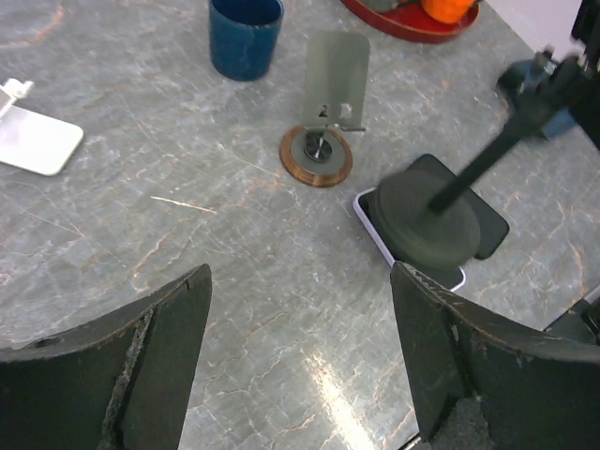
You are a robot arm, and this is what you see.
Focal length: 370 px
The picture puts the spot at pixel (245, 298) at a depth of 0.37 metres.
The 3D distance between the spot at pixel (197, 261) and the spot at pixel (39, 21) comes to 0.37 metres.
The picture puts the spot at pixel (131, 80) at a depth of 0.45 metres.
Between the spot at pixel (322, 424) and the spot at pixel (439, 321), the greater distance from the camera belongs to the spot at pixel (322, 424).
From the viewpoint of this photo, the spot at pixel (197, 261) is 0.37 metres away.
